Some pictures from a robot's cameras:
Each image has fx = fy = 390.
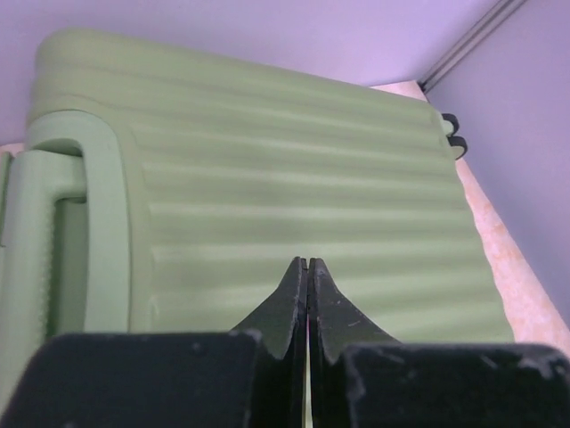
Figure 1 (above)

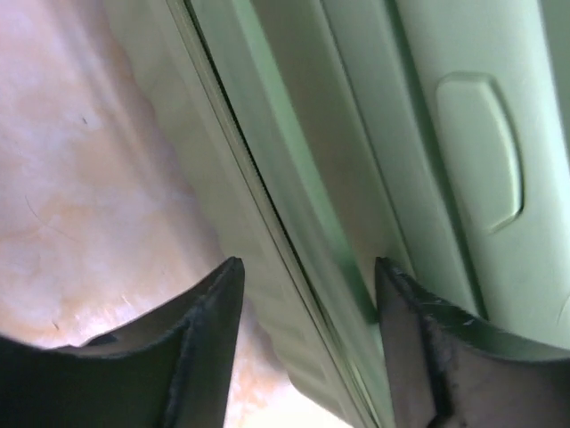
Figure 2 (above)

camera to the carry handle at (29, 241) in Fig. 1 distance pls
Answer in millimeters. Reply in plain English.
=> The distance from the camera to the carry handle at (29, 241) in Fig. 1 is 218 mm.
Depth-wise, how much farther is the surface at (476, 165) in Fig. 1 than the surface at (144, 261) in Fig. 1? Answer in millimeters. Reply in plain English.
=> The depth offset of the surface at (476, 165) in Fig. 1 relative to the surface at (144, 261) in Fig. 1 is 646 mm.
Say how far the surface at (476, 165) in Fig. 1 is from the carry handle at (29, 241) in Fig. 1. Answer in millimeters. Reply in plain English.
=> The 3D distance between the surface at (476, 165) in Fig. 1 and the carry handle at (29, 241) in Fig. 1 comes to 901 mm.
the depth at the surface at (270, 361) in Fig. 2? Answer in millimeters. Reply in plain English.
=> Along the camera's viewing axis, the surface at (270, 361) in Fig. 2 is 323 mm out.
